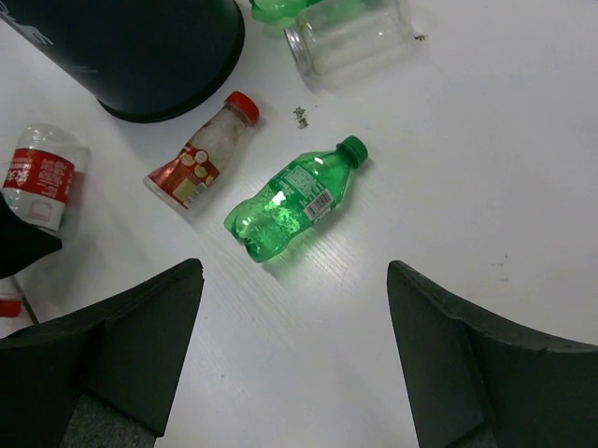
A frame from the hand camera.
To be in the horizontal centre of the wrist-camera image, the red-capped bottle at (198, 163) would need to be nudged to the right.
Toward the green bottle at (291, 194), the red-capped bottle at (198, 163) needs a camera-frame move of 100 millimetres right, 36 millimetres down and 45 millimetres back.
